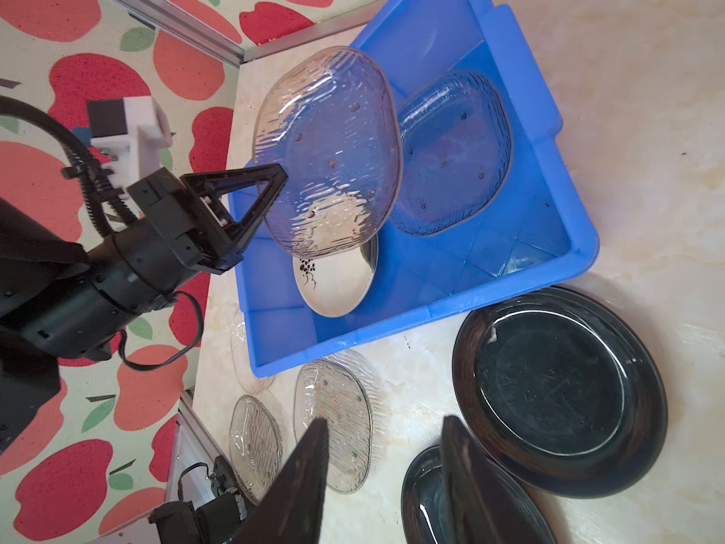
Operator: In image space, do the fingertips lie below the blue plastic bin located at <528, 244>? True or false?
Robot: True
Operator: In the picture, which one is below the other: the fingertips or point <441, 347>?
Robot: The fingertips
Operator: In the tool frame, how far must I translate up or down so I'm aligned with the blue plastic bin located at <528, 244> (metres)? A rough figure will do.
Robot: Down: 0.02m
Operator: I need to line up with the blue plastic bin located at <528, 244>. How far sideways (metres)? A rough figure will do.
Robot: Right: 0.13m
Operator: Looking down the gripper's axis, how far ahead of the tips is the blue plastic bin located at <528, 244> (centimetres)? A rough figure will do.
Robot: Roughly 18cm
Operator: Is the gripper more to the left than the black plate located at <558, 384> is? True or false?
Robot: True
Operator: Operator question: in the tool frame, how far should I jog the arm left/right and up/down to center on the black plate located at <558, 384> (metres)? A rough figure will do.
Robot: Right: 0.15m; down: 0.11m
